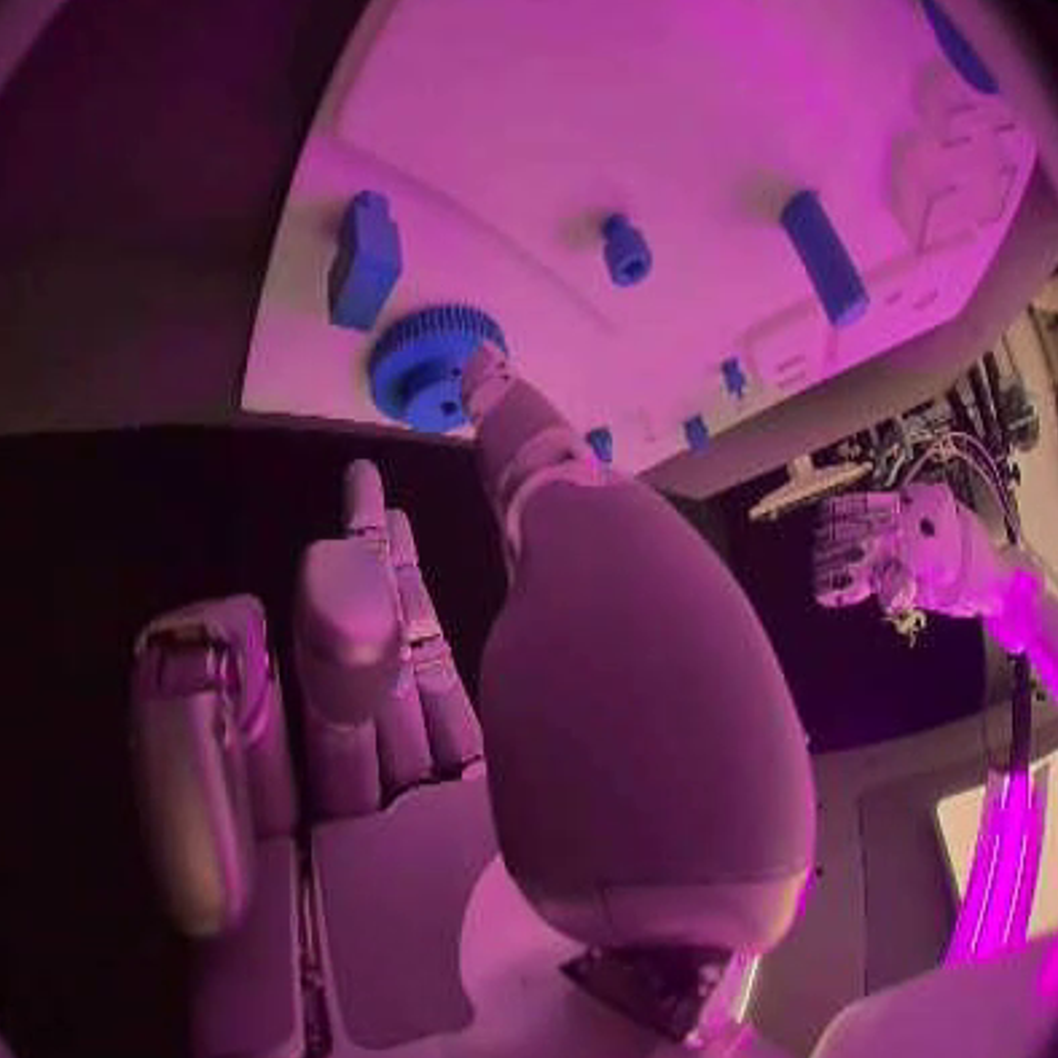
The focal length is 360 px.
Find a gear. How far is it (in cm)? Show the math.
Location: (428, 366)
Edges: (401, 419), (458, 307)
Apparent size = sqrt((458 - 401)^2 + (419 - 307)^2) = 126 px
True size ≈ 4.5 cm
Distance = focal length * true size / apparent size = 360 * 4.5 / 126 = 12.9 cm
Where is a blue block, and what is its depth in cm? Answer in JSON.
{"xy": [366, 256], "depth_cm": 7.0}
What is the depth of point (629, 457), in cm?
34.3
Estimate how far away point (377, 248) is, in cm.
7.1
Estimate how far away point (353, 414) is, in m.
0.170
